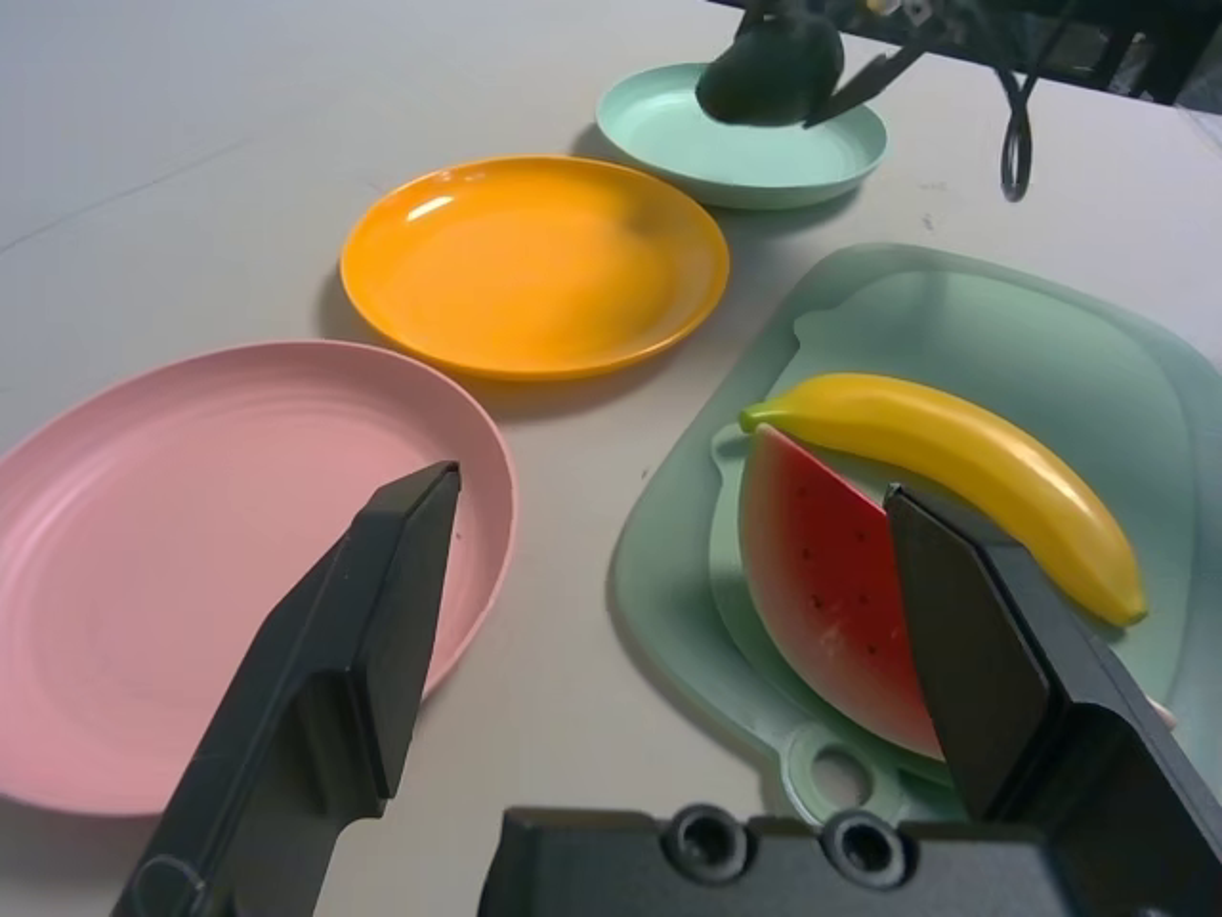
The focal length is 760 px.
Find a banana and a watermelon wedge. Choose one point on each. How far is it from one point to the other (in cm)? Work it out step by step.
Banana: pixel (905, 425), depth: about 31.3 cm
Watermelon wedge: pixel (816, 539), depth: about 23.1 cm
Gap across the image: about 7.2 cm
Depth gap = 31.3 - 23.1 = 8.2 cm
Distance = sqrt(gap across the image^2 + depth gap^2) = sqrt(7.2^2 + 8.2^2) = 10.9 cm
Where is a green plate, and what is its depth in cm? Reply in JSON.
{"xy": [760, 176], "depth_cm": 49.8}
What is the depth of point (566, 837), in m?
0.06
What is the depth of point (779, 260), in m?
0.44
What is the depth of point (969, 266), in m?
0.43
